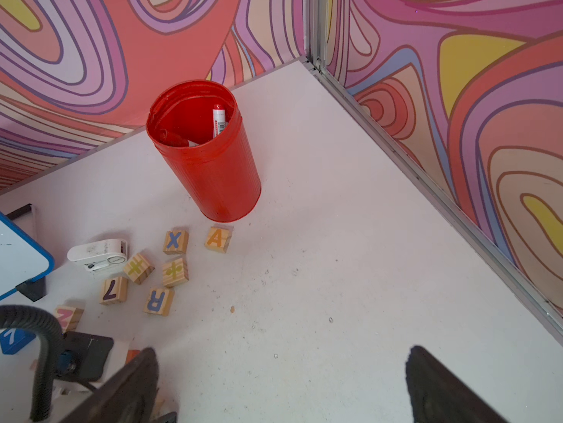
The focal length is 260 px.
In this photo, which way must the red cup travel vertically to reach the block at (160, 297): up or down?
down

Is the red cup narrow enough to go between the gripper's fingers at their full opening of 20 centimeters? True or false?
true

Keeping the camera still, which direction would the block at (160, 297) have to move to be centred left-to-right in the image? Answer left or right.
right

